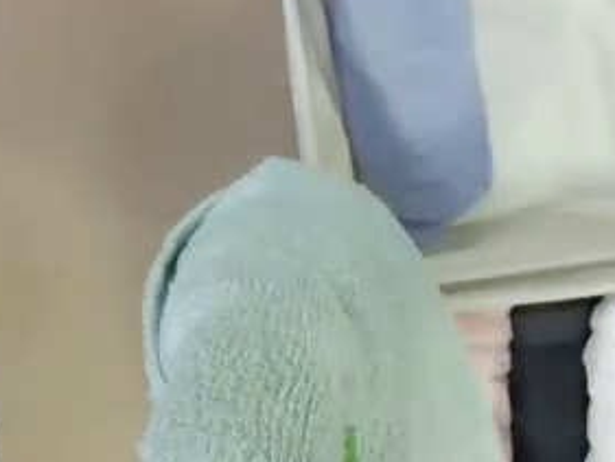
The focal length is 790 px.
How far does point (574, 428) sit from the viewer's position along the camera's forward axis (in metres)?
0.47

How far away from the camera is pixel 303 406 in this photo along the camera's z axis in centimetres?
12.0

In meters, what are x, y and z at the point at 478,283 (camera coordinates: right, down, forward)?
(0.092, 0.028, 0.423)

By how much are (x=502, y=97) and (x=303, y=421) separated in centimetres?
44.9

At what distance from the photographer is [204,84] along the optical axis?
549 millimetres

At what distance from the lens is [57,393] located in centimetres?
57.6

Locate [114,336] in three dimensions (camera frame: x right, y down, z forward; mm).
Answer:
(-141, 77, 569)

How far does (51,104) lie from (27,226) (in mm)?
93

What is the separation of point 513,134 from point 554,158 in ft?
0.11

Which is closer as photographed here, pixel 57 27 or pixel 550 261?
pixel 550 261

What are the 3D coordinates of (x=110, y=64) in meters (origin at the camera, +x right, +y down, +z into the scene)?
(-0.141, -0.120, 0.553)

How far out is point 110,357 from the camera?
570 mm

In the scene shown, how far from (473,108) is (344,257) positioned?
1.096ft

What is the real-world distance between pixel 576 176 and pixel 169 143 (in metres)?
0.28

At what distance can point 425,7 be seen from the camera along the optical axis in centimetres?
39.1

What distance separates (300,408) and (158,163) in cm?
45.5

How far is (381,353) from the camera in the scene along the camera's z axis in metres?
0.15

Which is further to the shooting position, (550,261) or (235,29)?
(235,29)

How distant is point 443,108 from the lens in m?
0.45

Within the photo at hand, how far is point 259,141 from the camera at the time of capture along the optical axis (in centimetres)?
54.8
